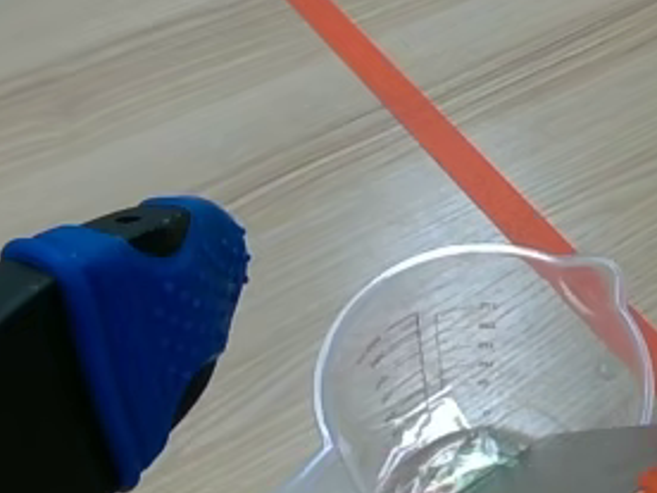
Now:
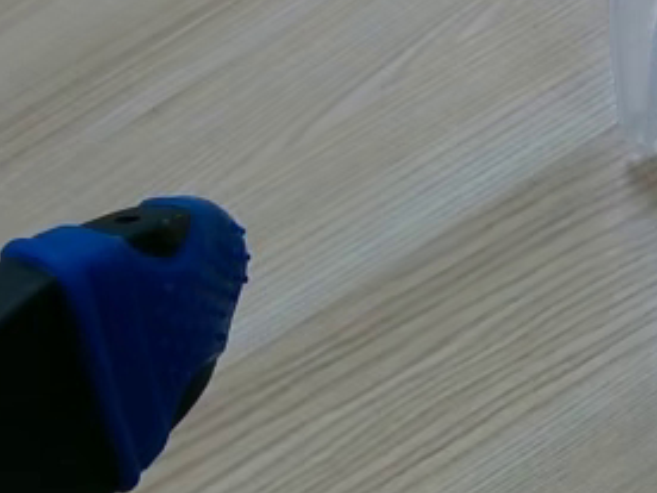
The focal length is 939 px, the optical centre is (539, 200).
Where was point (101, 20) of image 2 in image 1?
out of view
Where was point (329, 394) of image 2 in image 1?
out of view
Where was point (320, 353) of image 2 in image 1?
out of view
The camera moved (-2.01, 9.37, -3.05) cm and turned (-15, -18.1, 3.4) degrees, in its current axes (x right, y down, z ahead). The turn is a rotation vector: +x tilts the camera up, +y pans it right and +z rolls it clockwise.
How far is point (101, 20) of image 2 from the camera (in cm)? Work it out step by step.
Same point in image 1: out of view, so can't triangulate
Depth ≈ 45.0 cm
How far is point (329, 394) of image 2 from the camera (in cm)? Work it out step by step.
Same point in image 1: out of view, so can't triangulate
Depth ≈ 32.7 cm
